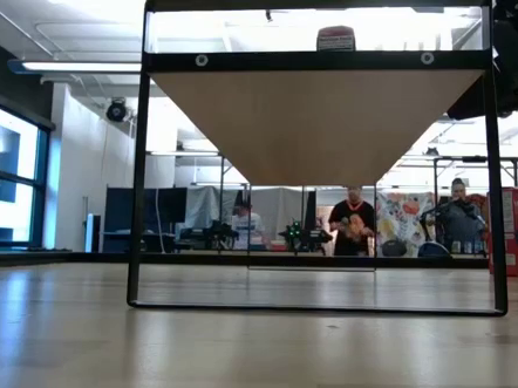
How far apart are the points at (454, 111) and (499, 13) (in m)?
0.11
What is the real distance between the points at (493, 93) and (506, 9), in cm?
8.5
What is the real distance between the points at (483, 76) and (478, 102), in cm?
2.8
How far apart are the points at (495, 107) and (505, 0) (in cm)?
11.6
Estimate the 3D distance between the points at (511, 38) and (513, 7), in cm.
7.2
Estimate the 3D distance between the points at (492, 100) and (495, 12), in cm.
9.9
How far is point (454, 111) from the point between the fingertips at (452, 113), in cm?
1.8
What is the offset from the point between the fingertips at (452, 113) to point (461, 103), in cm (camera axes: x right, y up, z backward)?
-0.1, 0.5, 2.5
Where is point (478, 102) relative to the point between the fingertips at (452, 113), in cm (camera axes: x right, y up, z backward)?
1.2, 0.1, 4.2
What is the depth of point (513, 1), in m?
0.40
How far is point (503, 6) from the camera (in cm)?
40.7
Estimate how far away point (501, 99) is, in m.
0.42
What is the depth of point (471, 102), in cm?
44.7
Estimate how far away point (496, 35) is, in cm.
36.7
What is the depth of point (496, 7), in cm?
42.8
